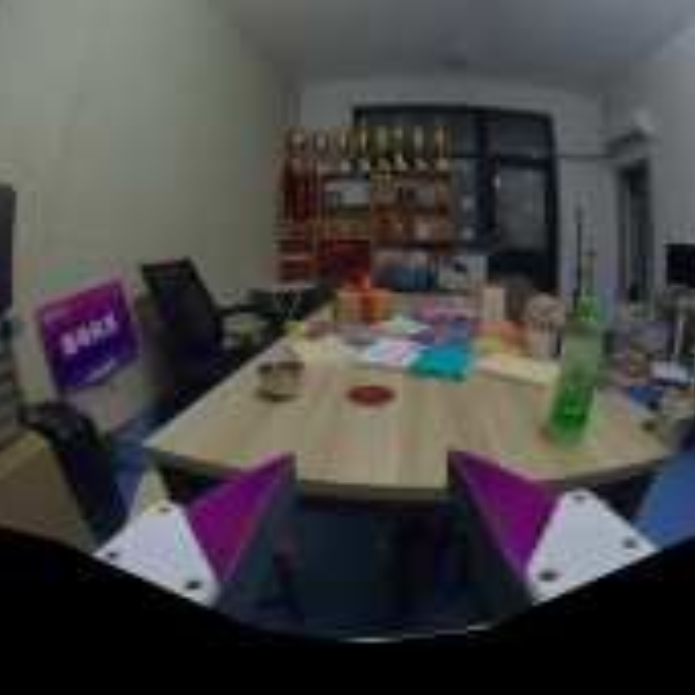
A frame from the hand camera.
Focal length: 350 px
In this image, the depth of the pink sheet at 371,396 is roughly 2 feet.
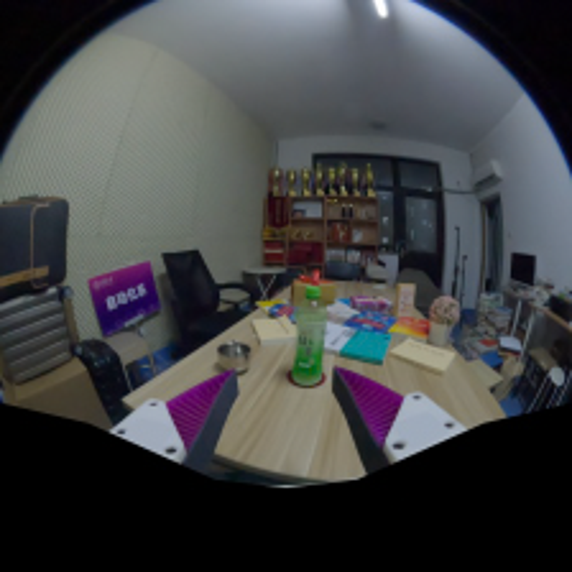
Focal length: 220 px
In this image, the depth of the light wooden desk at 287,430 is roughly 1 foot.
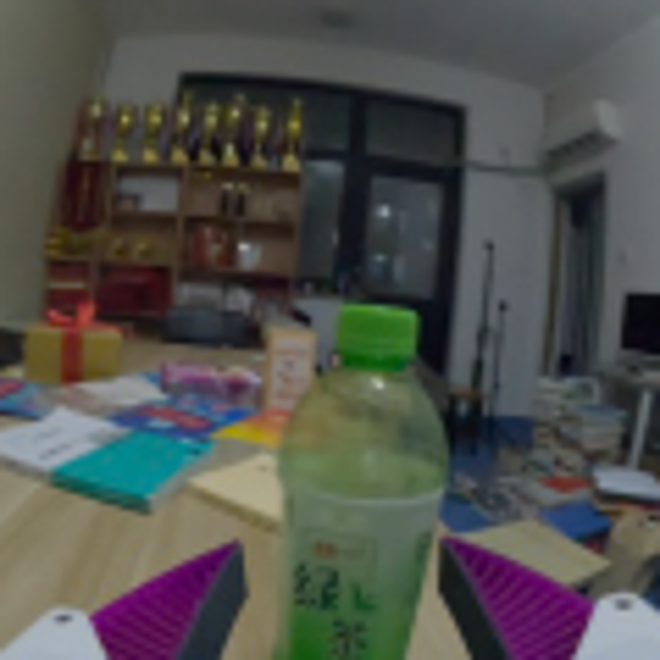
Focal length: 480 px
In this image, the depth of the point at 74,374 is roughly 3 feet.
